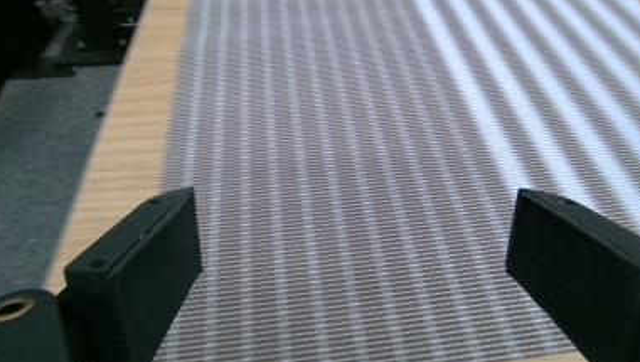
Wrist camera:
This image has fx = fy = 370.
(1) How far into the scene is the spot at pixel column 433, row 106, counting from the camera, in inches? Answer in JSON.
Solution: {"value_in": 7.3}
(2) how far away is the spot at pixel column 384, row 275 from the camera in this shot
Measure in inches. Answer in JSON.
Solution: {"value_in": 5.4}
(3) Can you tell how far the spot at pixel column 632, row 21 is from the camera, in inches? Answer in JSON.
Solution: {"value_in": 9.1}
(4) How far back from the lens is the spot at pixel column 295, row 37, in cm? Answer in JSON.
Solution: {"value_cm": 21.9}
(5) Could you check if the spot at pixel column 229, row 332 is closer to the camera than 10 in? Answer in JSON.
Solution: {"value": true}
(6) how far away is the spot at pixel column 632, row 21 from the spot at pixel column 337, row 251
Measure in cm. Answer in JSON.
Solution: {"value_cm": 24.9}
